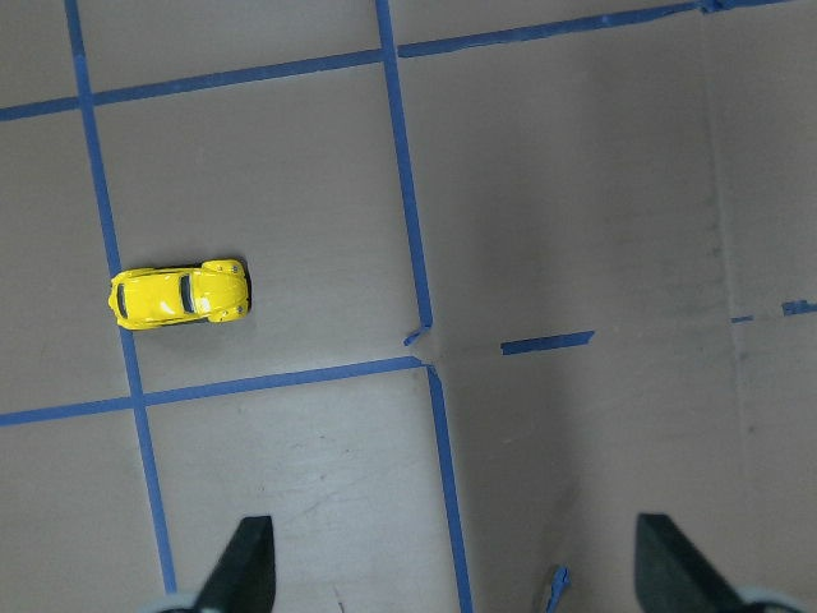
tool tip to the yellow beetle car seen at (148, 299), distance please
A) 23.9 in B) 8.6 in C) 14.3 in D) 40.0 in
C)
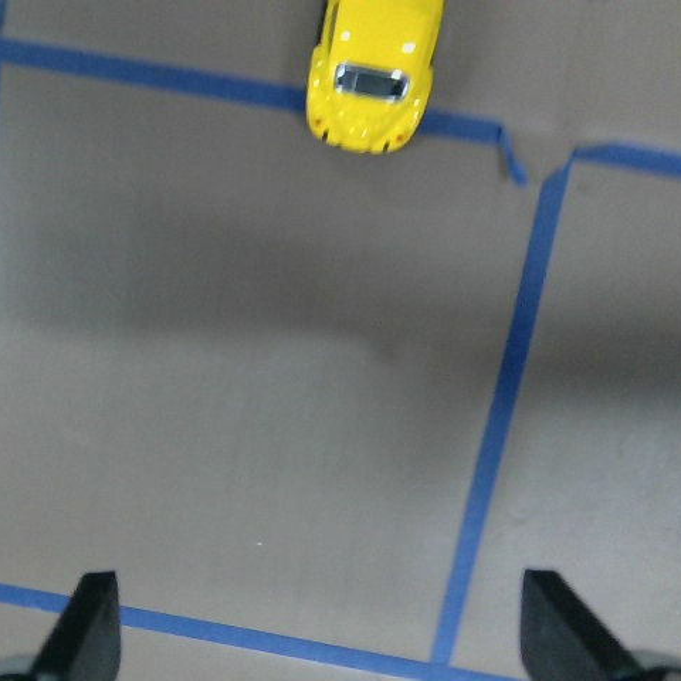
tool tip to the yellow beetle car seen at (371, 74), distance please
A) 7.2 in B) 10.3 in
A)
